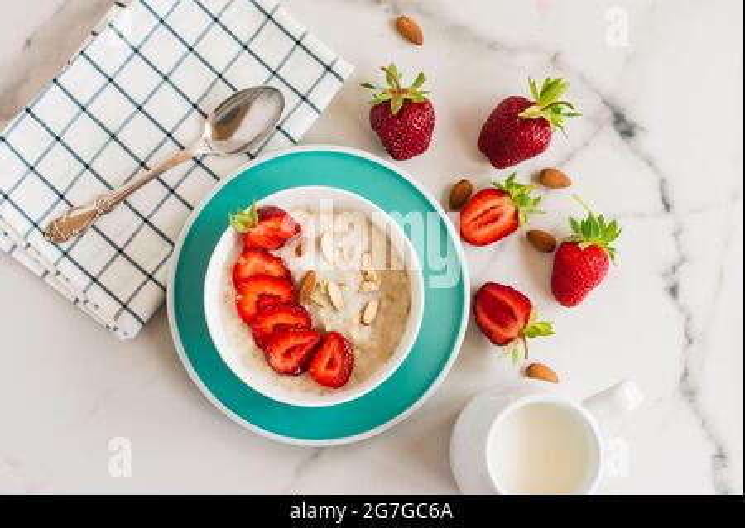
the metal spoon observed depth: 94 centimeters.
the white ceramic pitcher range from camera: 90 centimeters.
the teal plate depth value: 96 centimeters.
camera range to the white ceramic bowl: 93 centimeters.
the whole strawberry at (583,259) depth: 97 centimeters.
